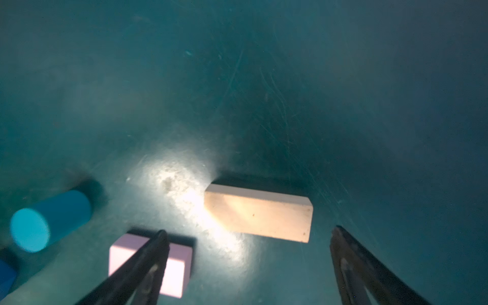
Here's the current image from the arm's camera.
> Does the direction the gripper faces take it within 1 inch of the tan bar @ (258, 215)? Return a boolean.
true
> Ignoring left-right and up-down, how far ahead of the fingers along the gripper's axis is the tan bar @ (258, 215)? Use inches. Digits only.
0.8
